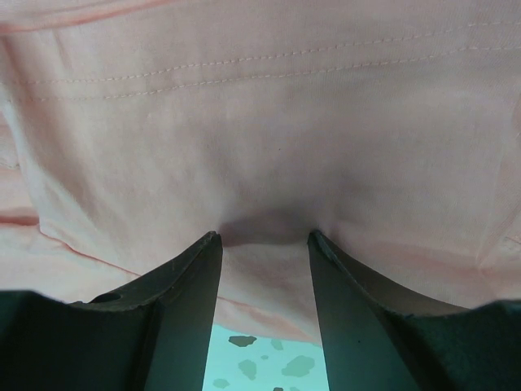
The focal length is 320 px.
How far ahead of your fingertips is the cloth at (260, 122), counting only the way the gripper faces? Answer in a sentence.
Projected onto the approach axis, the distance from the fingertips to the cloth at (260, 122) comes to 0.024 m.
